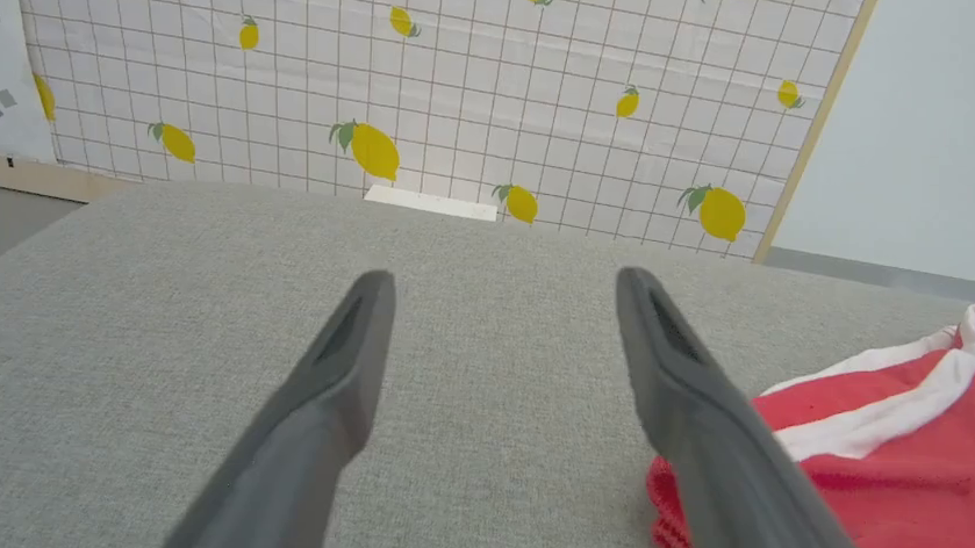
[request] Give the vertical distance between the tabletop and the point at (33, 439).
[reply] 0.0 cm
